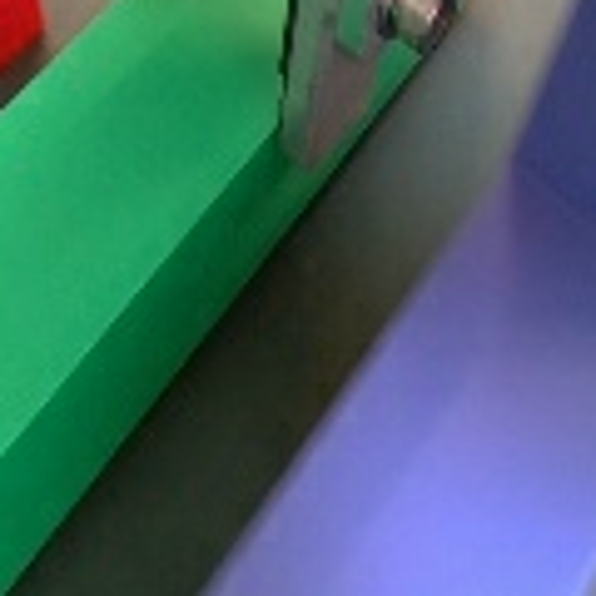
Say which is more distant from the camera: the point at (146, 469) or the point at (389, 106).
=> The point at (389, 106).
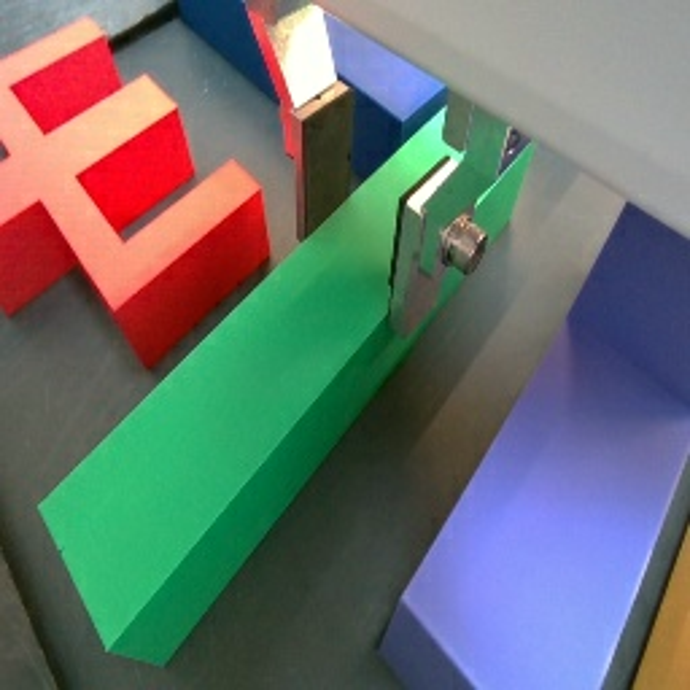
Say which is more distant from the camera: the point at (359, 316) or the point at (419, 222).
=> The point at (359, 316).
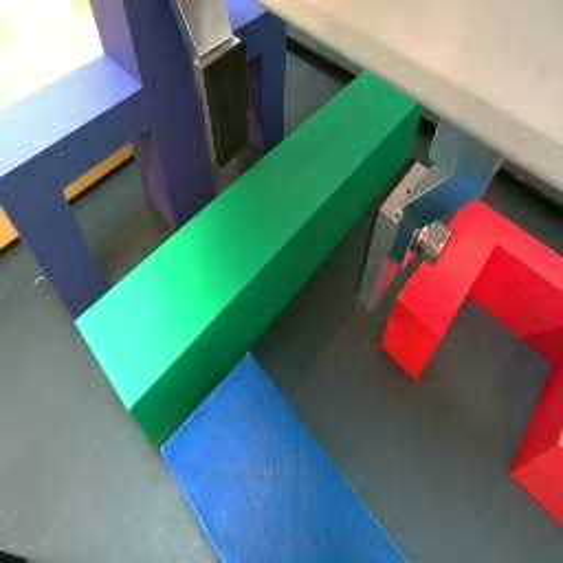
Say which is more distant from the camera: the point at (243, 537) or the point at (84, 361).
=> The point at (84, 361).
